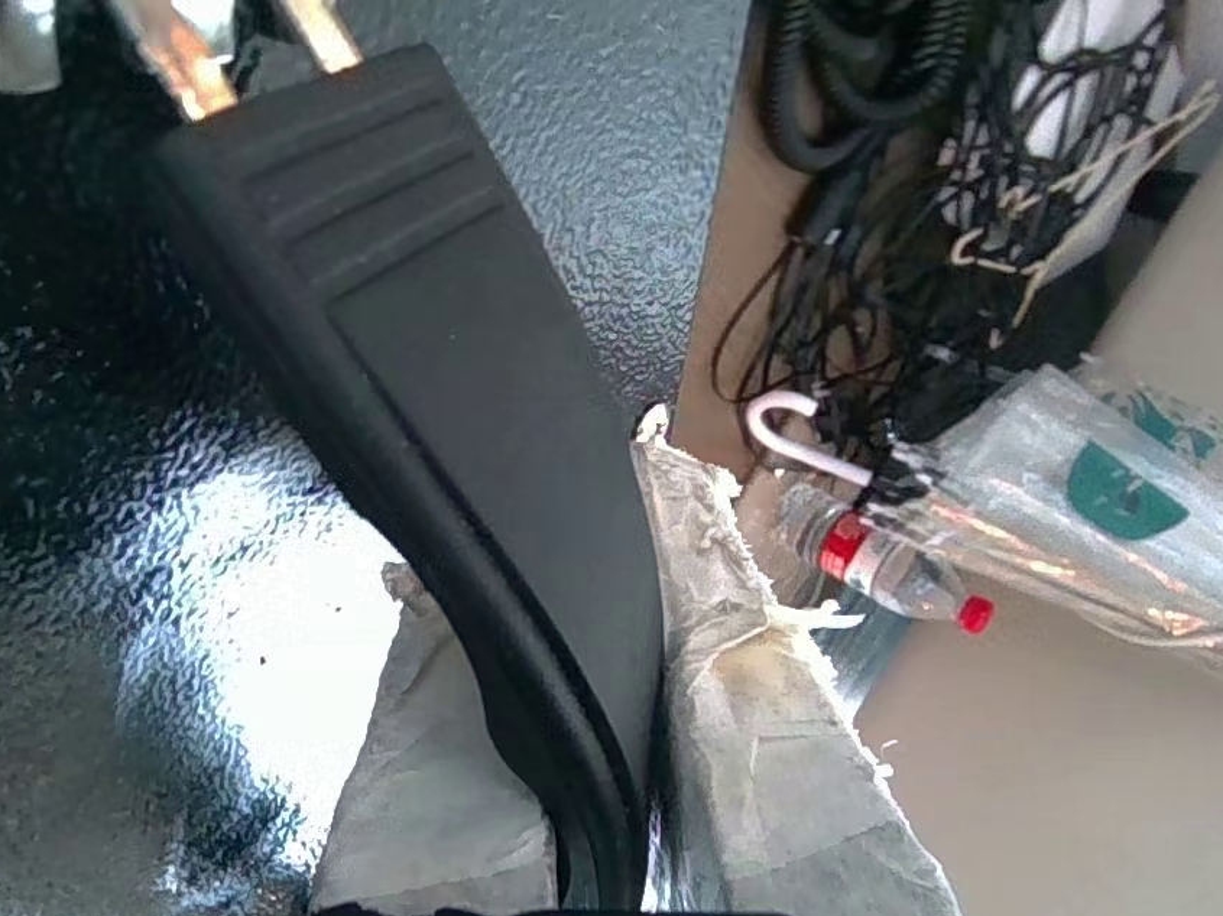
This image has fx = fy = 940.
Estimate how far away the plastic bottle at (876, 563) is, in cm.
79.0
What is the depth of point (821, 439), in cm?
86.3
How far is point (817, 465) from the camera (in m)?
0.801
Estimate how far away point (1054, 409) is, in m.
0.686
